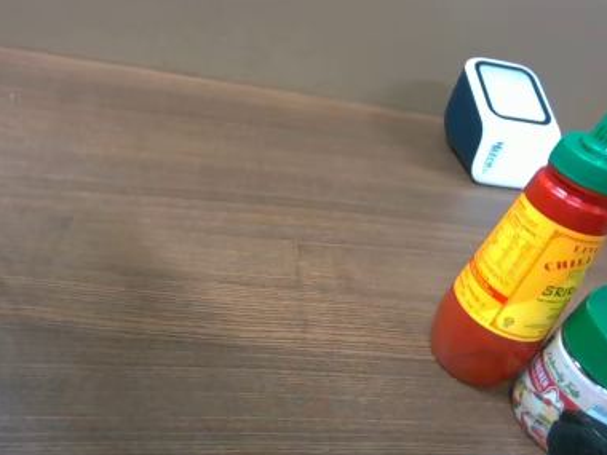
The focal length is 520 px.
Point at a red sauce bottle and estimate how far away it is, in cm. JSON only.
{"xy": [510, 294], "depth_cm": 27.4}
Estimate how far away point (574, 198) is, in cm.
24.4
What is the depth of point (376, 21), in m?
0.56
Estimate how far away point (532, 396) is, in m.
0.29
